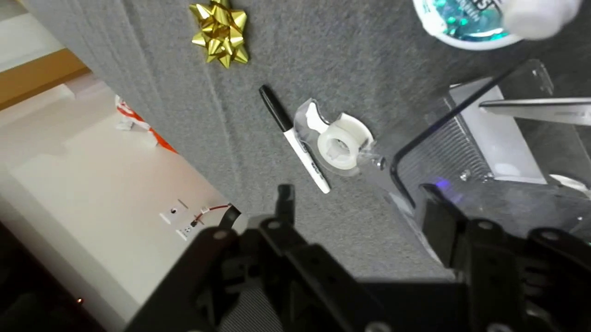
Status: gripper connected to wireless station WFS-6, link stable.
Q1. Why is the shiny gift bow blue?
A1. It's actually gold, not blue.

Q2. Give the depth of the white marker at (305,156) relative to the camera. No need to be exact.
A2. 37cm

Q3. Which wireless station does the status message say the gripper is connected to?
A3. The gripper is connected to station WFS-6.

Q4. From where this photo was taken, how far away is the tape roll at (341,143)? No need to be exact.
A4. 32cm

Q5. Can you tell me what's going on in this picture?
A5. A black gripper is held over a gray cloth-covered surface with a shiny bow, a marker, a roll of tape and a clear container on it.

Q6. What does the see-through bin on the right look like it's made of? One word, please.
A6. Plastic

